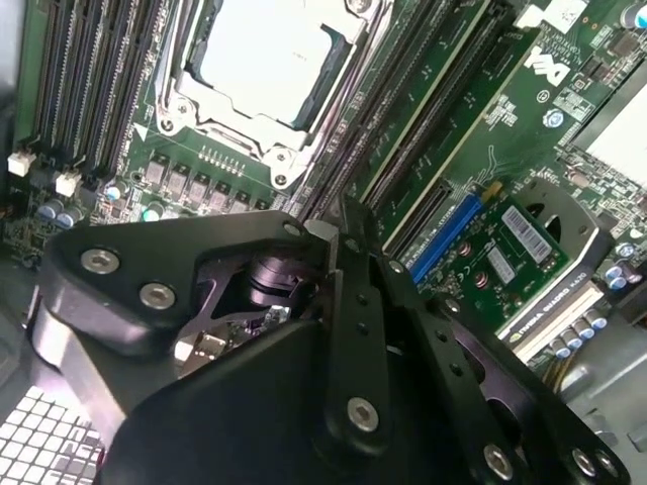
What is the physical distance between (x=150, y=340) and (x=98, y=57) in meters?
0.146

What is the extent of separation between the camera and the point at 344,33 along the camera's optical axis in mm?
153

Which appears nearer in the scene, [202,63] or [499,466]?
[499,466]

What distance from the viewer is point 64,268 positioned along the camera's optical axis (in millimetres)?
68

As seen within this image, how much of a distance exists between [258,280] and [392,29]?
112 mm

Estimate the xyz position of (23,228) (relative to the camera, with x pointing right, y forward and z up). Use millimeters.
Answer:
(-158, 210, 6)

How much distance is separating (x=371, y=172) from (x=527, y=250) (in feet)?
0.234

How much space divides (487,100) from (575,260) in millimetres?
62

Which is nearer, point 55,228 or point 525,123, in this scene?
point 525,123

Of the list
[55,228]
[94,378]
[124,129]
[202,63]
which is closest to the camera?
[94,378]

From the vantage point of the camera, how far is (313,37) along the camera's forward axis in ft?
0.503

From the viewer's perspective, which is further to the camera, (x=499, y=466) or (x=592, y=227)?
(x=592, y=227)

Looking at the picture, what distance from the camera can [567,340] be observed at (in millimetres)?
235

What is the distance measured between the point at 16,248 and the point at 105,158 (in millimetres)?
84

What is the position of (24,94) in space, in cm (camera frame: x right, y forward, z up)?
(-12.9, 17.1, 6.3)

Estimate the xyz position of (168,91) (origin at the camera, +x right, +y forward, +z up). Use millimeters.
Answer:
(-65, 168, 63)

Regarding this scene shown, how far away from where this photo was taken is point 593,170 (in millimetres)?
186

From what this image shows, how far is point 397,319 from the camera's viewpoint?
0.110 meters

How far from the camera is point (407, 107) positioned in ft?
0.543

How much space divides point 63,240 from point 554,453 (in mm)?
106

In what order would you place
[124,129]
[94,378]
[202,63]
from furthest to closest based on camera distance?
1. [124,129]
2. [202,63]
3. [94,378]

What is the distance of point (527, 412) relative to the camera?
0.096 m

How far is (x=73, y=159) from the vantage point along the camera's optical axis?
0.600 ft
